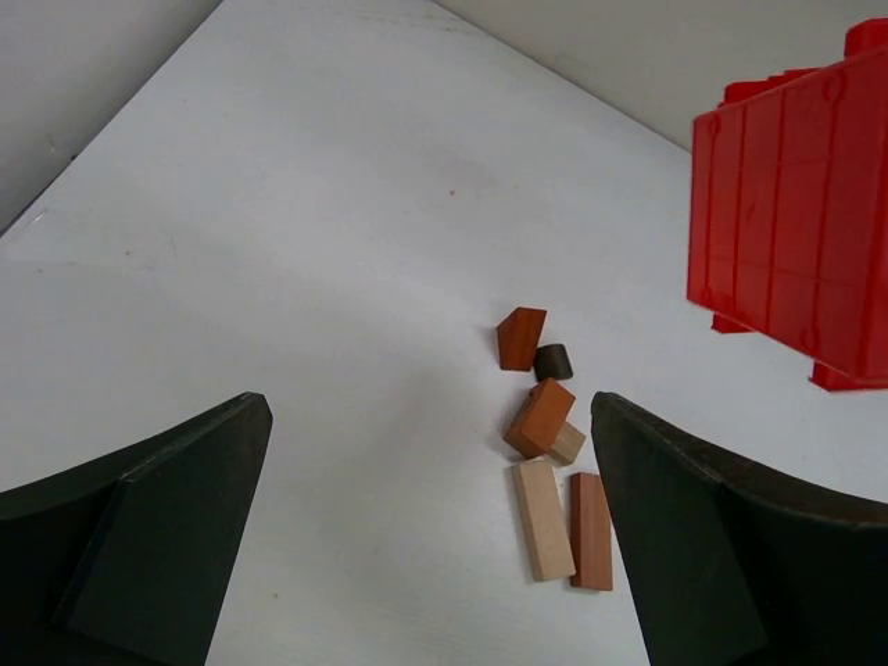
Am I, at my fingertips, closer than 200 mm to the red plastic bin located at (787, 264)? Yes
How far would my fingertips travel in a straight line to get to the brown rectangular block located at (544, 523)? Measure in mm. 309
